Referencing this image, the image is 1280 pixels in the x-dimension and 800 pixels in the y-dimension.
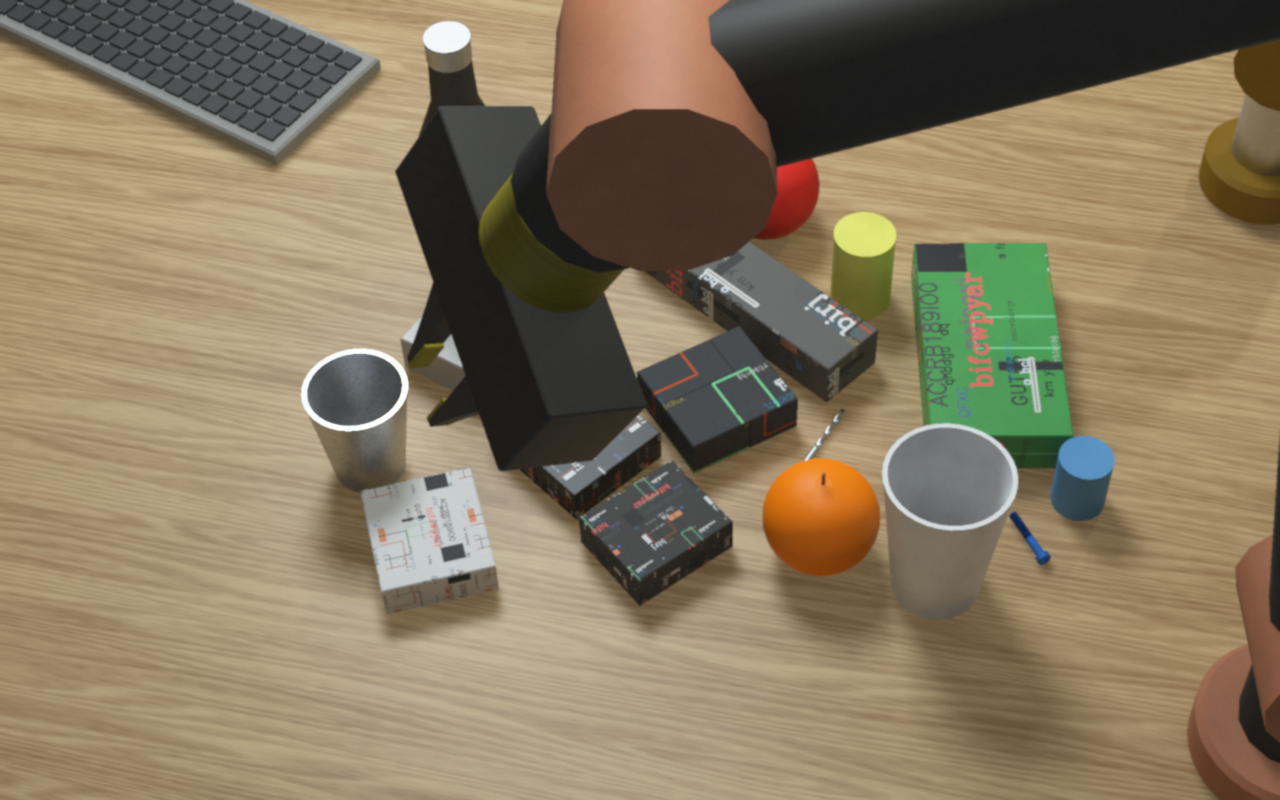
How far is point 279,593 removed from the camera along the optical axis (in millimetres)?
1344

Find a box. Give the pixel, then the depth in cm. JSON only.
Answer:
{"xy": [991, 346], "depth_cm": 141.4}

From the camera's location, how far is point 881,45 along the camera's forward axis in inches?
30.72

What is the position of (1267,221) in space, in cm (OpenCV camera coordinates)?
(45.9, -13.0, 152.2)

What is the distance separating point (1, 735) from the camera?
4.208ft

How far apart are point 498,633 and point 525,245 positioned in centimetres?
50.2

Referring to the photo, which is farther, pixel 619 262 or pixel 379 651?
pixel 379 651

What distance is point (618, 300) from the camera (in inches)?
59.05

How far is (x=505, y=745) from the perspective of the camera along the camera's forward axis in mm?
1268

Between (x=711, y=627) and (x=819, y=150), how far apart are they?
56.3 centimetres

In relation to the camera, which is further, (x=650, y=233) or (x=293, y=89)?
(x=293, y=89)

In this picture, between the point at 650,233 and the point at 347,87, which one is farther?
the point at 347,87

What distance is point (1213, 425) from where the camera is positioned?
141.1 centimetres

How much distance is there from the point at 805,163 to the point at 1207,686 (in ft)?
1.570

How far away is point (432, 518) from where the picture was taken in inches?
53.01

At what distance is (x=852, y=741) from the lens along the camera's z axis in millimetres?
1263

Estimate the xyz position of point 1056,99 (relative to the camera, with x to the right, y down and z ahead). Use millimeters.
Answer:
(325, -234, 1622)

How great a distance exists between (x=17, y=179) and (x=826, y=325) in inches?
25.19
